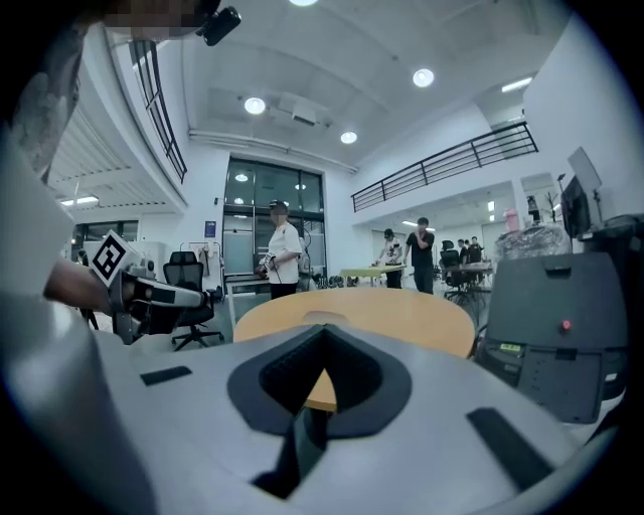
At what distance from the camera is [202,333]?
1472 millimetres

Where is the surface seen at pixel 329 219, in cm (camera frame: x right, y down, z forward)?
(20.1, -128.5, 578.5)

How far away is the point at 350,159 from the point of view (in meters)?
6.015

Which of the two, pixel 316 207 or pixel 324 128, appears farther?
pixel 316 207

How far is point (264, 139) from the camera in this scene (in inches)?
170.28

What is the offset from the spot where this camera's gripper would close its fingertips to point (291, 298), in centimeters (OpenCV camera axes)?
(-21.0, 24.5, 85.3)

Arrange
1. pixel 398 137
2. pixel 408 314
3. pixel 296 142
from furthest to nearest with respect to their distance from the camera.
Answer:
1. pixel 296 142
2. pixel 398 137
3. pixel 408 314

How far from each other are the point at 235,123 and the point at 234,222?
335.6cm

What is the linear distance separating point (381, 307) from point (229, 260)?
4.778 m

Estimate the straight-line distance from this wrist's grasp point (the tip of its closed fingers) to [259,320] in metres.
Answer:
0.596

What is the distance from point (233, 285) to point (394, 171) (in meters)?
5.525

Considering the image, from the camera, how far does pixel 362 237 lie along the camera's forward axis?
21.348ft

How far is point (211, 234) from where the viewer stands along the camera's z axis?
3.762m

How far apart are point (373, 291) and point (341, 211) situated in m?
5.464

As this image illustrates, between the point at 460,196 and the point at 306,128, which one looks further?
the point at 306,128

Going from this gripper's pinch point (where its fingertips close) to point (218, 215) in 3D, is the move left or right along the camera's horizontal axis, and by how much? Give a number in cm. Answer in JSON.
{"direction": "left", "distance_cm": 311.9}

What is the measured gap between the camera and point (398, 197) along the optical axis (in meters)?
4.424

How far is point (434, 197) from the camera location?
11.133ft

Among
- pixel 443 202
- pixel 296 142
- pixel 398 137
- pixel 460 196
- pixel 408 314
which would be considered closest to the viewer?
pixel 408 314

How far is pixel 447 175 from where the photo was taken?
3054mm

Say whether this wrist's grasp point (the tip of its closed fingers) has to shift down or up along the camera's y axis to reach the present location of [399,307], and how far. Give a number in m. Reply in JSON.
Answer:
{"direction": "down", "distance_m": 0.208}

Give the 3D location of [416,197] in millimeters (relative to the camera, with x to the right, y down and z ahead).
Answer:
(2665, -1608, 3882)

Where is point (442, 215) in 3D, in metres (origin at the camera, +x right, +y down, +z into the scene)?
(4.223, -1.333, 4.563)

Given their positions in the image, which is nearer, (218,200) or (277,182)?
(218,200)

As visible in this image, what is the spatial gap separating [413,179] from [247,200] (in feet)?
17.582

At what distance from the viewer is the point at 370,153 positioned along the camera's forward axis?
5.400 metres

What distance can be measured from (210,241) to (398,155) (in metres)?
6.510
